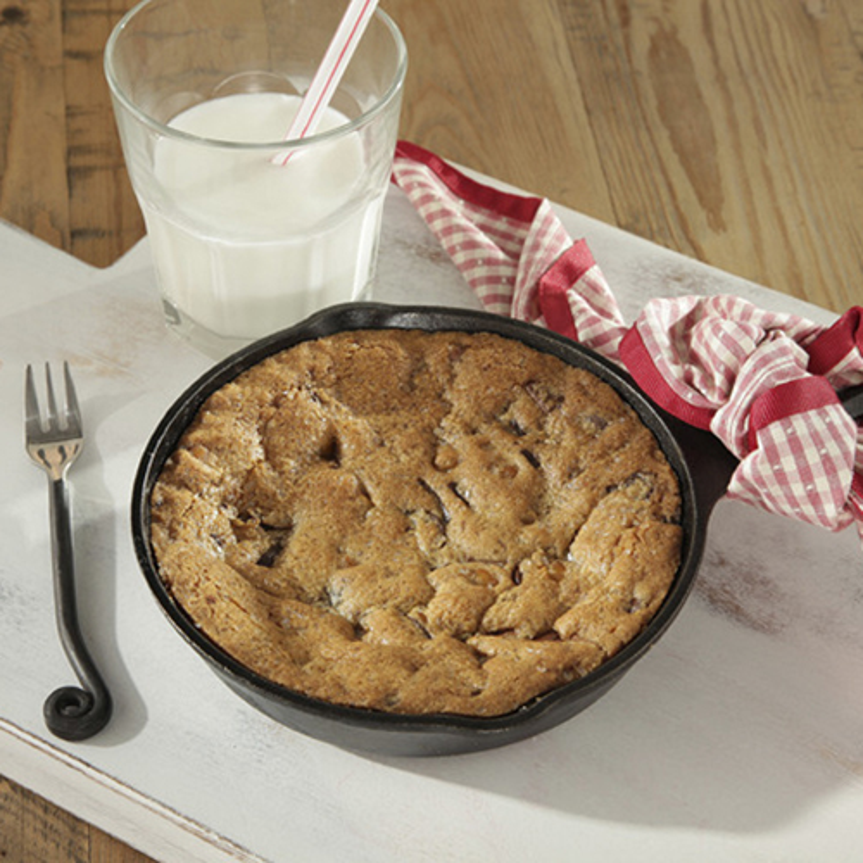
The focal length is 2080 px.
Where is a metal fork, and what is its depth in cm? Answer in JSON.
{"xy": [56, 463], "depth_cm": 65.1}
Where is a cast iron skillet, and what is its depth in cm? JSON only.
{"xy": [437, 729], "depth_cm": 54.8}
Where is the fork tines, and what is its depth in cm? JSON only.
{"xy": [50, 409], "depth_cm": 66.4}
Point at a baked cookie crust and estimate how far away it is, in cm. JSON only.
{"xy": [420, 522], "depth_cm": 60.7}
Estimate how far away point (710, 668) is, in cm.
61.7
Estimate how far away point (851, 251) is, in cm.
82.3
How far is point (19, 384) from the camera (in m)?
0.68
